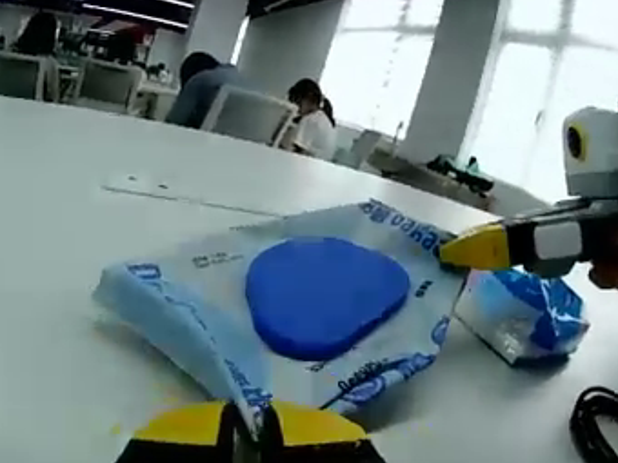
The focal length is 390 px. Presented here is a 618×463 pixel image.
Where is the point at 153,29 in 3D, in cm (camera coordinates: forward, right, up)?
(516.1, -239.1, 323.7)

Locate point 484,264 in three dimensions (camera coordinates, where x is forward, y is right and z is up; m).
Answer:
(0.231, 0.114, -0.021)

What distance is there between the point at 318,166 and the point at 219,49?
5.438 meters

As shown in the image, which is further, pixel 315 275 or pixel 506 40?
pixel 506 40

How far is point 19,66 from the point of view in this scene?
181.0cm

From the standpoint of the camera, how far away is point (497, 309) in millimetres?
273

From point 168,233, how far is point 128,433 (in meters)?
0.191

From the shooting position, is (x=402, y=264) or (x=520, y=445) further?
(x=402, y=264)

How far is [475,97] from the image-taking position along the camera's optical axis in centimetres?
270.7

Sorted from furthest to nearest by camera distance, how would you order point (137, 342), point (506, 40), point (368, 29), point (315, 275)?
point (368, 29) → point (506, 40) → point (315, 275) → point (137, 342)

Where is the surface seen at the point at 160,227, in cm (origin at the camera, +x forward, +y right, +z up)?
(28.5, -11.5, 0.3)

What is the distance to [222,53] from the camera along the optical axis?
5508 mm

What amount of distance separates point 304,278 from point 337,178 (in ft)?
2.185

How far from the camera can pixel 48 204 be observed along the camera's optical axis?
0.247 meters

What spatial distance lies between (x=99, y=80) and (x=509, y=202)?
3.154 metres

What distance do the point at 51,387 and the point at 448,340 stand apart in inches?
9.99

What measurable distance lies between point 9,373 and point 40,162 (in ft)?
0.992

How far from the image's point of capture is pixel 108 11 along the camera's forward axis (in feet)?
15.233

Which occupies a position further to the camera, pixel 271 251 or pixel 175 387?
pixel 271 251

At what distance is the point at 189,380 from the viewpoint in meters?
0.148

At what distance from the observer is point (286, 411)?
0.099 metres

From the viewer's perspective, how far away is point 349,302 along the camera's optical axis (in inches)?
7.85

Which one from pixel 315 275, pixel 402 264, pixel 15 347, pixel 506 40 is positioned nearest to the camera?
pixel 15 347
